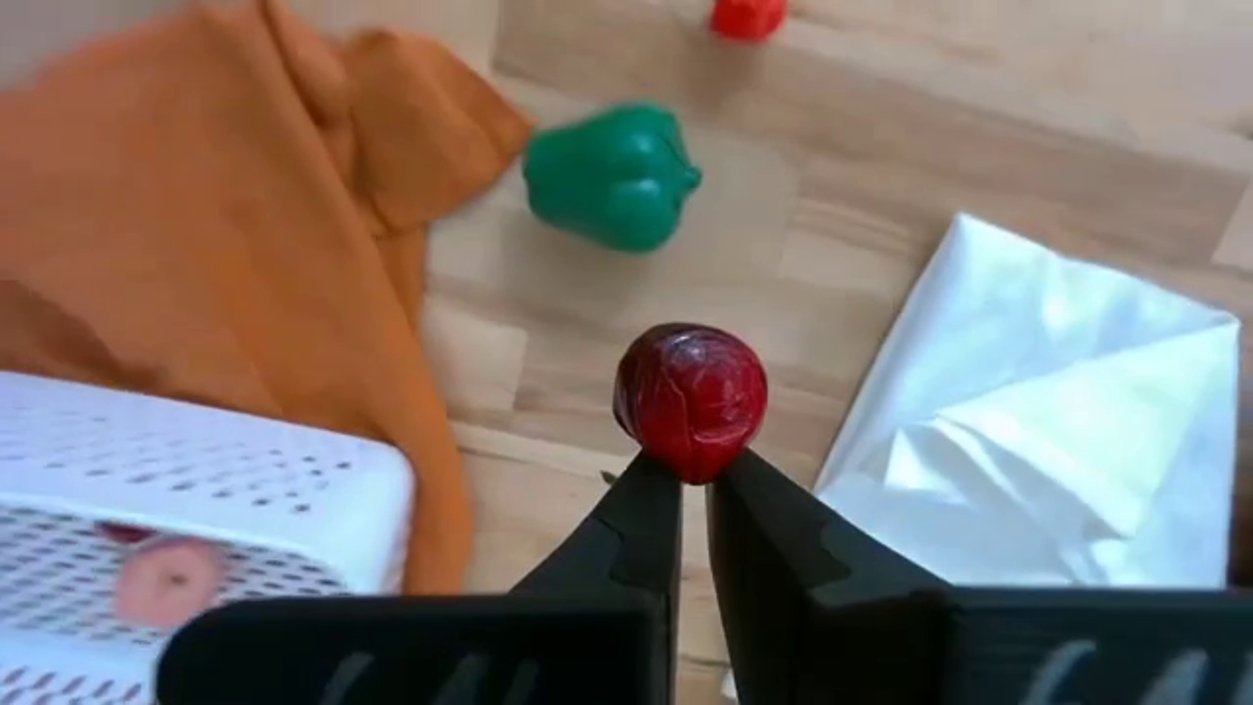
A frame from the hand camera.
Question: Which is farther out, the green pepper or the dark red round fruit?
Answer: The green pepper is the farther one.

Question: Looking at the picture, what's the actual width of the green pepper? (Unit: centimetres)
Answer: 5.4 centimetres, roughly.

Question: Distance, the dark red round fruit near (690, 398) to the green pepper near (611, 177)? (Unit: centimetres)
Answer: Looks like 12.0 centimetres.

